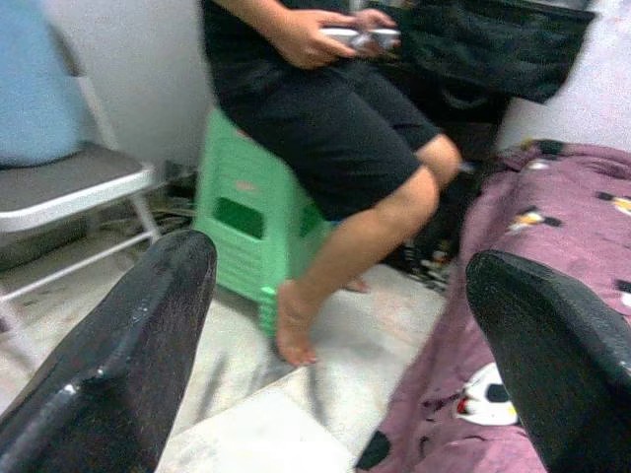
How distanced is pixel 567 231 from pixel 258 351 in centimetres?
78.2

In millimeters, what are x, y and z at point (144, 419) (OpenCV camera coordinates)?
(-28, 30, 66)

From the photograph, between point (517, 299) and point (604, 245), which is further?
point (604, 245)

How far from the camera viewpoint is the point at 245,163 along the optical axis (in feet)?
2.995

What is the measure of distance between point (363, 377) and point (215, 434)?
1.224ft

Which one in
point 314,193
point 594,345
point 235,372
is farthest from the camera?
point 235,372

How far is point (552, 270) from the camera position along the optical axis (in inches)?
3.20

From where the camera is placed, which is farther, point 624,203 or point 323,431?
point 624,203

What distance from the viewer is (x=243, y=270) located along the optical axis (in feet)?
3.416

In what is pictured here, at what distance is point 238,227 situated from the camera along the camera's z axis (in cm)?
100.7

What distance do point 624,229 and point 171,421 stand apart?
1.154 metres

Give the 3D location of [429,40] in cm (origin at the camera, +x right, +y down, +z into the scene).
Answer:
(29.0, -49.9, 101.5)

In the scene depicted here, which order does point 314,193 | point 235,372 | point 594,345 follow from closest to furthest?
point 594,345 → point 314,193 → point 235,372

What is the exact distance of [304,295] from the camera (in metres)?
0.867

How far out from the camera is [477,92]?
3.350 ft

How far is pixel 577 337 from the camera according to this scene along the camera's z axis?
0.208 feet

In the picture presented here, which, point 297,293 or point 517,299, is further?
point 297,293

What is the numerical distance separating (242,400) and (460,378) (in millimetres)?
505

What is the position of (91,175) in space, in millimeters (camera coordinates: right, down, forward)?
(-504, -134, 891)

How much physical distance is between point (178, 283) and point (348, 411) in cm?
93.5

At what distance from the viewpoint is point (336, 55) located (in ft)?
2.300

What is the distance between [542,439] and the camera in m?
0.075

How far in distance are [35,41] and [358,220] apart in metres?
0.822
